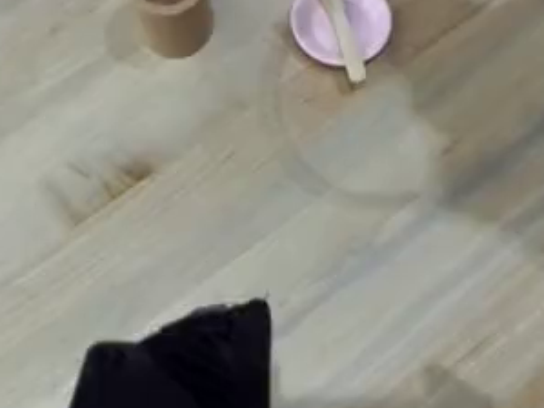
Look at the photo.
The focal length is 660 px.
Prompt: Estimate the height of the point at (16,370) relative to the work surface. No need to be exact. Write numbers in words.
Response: zero centimetres

